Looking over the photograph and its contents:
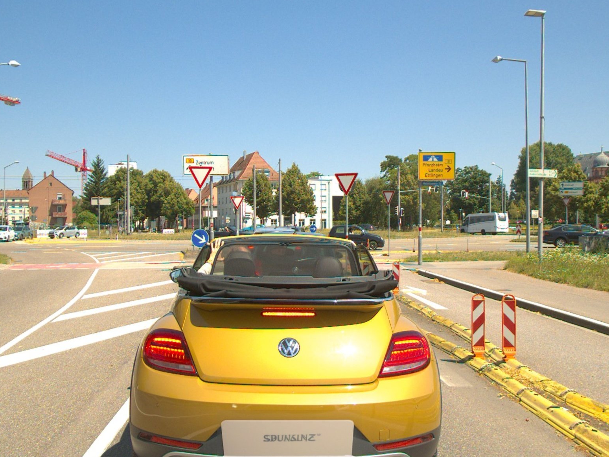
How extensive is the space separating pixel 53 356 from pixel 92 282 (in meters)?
10.8

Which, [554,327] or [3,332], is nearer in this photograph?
[3,332]

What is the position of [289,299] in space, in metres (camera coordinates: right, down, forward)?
(-0.08, 0.38, 3.55)

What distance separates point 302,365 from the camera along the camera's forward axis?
10.6ft

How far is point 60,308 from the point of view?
12.3m

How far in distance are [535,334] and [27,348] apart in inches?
280

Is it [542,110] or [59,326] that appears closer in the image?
[59,326]

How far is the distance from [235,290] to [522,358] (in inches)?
202

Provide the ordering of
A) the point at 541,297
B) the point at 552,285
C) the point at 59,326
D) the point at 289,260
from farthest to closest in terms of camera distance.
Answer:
the point at 552,285 → the point at 541,297 → the point at 59,326 → the point at 289,260

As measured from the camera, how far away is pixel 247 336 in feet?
10.9

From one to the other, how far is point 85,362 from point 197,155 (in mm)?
18639

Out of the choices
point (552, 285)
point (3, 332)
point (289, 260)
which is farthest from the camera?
point (552, 285)

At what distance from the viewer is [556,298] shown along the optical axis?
12889 millimetres

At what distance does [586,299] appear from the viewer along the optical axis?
12642 mm

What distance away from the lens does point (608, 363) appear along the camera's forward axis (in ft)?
24.4

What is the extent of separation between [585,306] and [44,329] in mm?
9400

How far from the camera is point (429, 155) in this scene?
84.9ft

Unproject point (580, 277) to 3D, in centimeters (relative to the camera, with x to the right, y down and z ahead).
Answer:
(673, 113, 1566)

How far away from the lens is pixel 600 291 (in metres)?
13.9

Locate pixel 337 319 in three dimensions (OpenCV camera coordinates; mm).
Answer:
(182, 473, 3472)

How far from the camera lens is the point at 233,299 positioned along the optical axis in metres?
3.55

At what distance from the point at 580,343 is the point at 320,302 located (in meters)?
6.48

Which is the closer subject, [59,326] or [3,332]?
[3,332]
